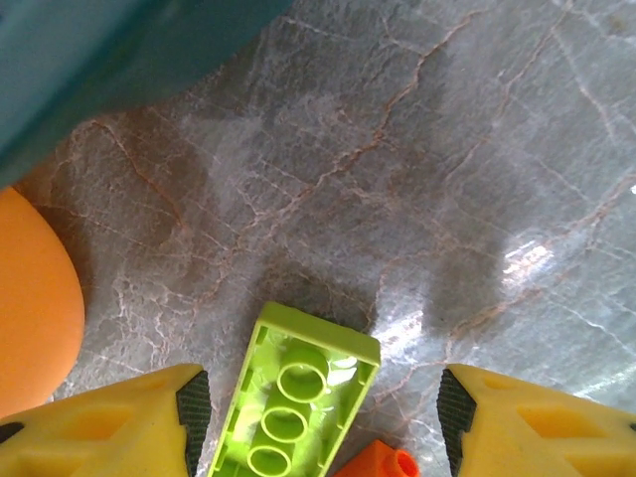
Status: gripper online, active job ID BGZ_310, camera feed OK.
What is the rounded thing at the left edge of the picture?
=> It is a smooth orange object with a curved edge, only partly in view.
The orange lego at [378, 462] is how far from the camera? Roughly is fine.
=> about 11 cm
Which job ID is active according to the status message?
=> The active job ID is BGZ_310.
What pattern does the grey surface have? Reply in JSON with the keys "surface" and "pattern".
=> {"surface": "grey", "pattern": "marble-like veins"}
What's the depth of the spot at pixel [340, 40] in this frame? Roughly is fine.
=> about 8 cm
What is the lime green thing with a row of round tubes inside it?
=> An upside-down toy building brick
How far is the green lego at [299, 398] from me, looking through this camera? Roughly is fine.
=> about 10 cm
